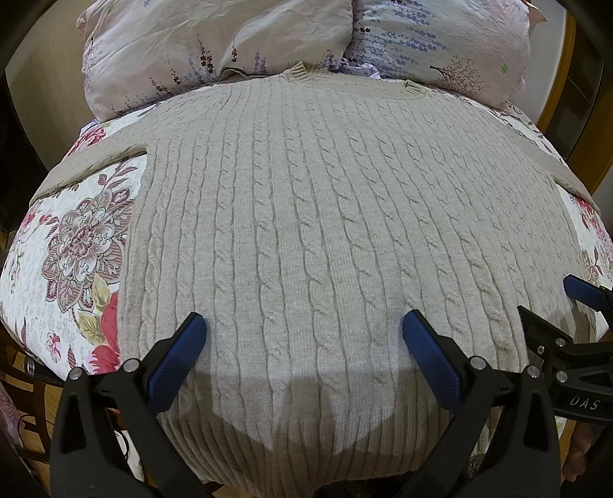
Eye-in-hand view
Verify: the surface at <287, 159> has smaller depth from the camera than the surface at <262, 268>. Nope
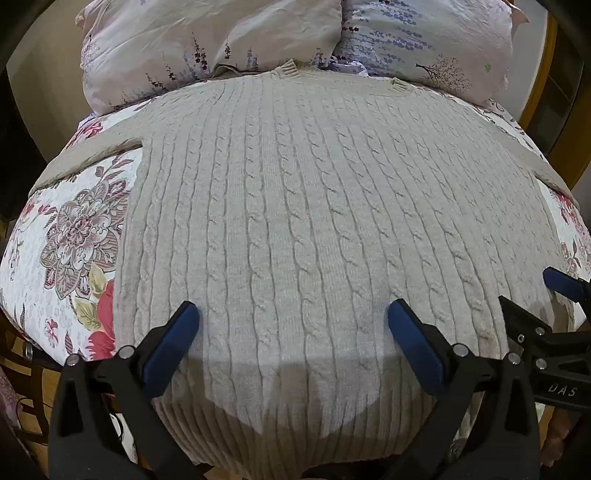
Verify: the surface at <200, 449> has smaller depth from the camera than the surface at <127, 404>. Nope
